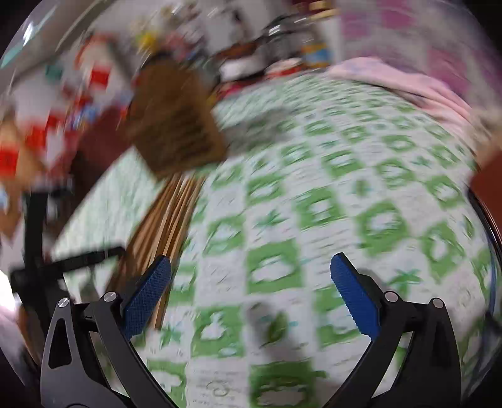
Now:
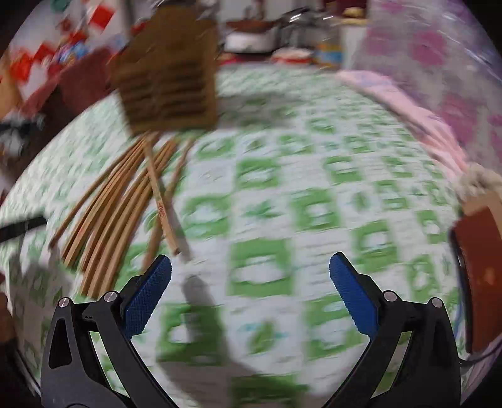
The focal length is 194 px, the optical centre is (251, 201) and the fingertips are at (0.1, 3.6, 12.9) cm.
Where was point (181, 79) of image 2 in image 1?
[184, 124]
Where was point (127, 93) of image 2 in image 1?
[142, 147]
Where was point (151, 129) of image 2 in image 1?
[172, 172]
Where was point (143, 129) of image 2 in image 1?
[165, 173]
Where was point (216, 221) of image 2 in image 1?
[233, 236]
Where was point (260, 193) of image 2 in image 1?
[267, 205]
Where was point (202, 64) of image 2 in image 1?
[194, 108]
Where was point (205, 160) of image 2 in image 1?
[220, 188]
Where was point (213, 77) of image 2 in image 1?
[213, 114]
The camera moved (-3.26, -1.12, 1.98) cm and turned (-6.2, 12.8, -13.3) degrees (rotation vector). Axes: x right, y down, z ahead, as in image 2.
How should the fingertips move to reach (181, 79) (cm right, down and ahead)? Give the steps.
Same point in image 1: (184, 124)
Lens distortion: too large to triangulate
Estimated depth ≈ 19.5 cm
Right of the camera ≈ -8.8 cm
Down from the camera ≈ -15.2 cm
From the fingertips = (right, down, depth) - fingertips = (-8.8, -15.2, 19.5) - (0.1, 3.6, 12.9) = (-8.9, -18.8, 6.6) cm
Would closing now pinch that exact spot? no
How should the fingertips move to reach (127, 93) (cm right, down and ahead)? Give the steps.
Same point in image 1: (142, 147)
Lens distortion: too large to triangulate
Estimated depth ≈ 19.8 cm
Right of the camera ≈ -17.4 cm
Down from the camera ≈ -15.0 cm
From the fingertips = (right, down, depth) - fingertips = (-17.4, -15.0, 19.8) - (0.1, 3.6, 12.9) = (-17.5, -18.6, 6.9) cm
Would closing now pinch that exact spot? no
